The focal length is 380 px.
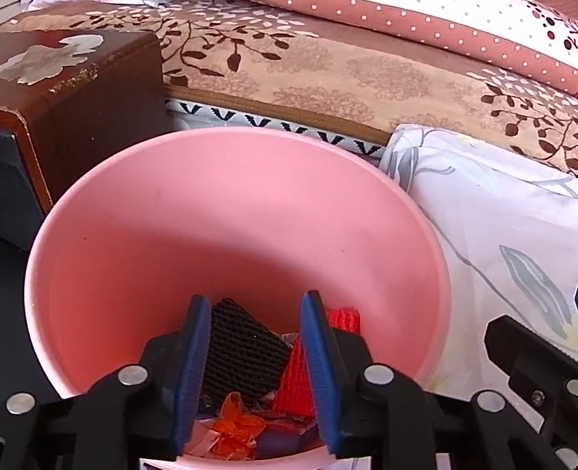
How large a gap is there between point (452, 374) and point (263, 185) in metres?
0.184

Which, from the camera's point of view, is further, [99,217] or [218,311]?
[218,311]

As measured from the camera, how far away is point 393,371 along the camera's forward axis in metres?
0.082

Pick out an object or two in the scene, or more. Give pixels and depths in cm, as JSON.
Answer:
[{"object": "pink bin", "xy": [235, 233], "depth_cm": 30.8}, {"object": "orange wrapper", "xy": [238, 424], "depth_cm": 26.5}, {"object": "brown cabinet", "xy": [38, 91], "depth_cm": 21.3}]

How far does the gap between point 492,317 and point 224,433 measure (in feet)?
0.668

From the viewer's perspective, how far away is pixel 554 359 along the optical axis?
3.55 inches

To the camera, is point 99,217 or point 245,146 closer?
point 99,217

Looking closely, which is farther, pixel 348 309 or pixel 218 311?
pixel 218 311

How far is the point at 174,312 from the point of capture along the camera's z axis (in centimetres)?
32.4

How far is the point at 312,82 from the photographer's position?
388 mm

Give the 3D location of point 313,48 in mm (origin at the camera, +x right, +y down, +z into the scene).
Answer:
(34, -234, 437)

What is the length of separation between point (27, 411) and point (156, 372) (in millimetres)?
33

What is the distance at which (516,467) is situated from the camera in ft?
0.183

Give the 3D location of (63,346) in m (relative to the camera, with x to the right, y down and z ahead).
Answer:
(-0.106, 0.056, 0.153)

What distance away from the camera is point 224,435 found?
0.254m

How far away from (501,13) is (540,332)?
48.2cm

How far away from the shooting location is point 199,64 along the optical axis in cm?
39.7

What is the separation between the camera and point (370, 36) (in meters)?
0.488
